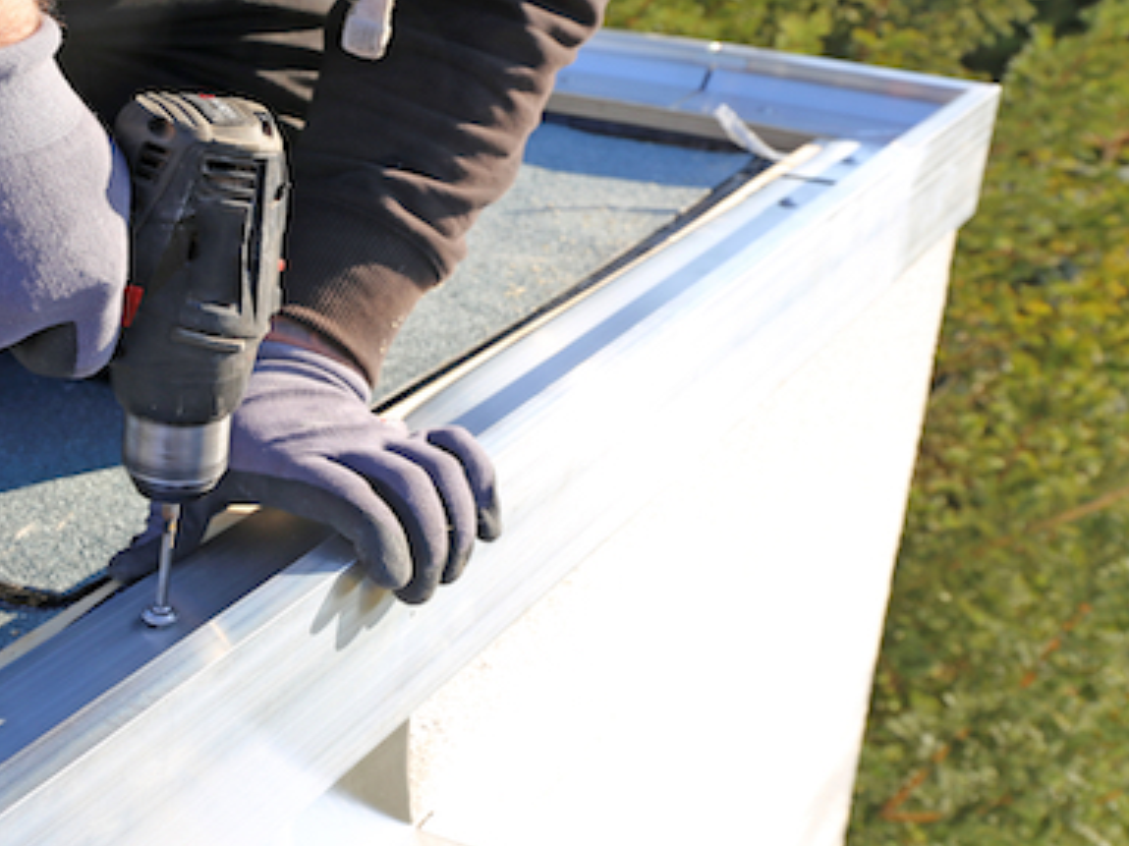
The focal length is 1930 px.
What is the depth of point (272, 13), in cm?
88.3
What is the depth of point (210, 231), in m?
0.61
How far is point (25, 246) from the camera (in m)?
0.59
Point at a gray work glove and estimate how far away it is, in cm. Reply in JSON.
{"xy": [346, 476], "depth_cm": 63.6}
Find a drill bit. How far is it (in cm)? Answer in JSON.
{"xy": [163, 561], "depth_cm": 61.9}
